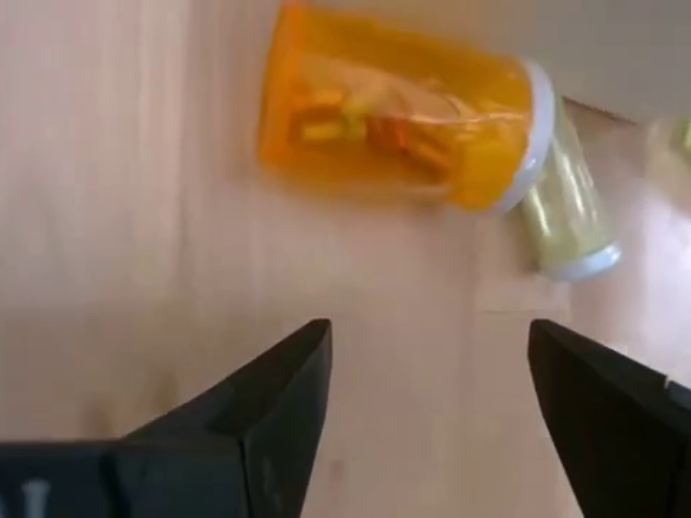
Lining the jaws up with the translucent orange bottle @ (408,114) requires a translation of 0.7 cm to the left and 4.8 cm up.
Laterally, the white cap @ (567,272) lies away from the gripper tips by 5.0 cm to the right.
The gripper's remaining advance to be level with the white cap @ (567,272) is 5.7 cm.
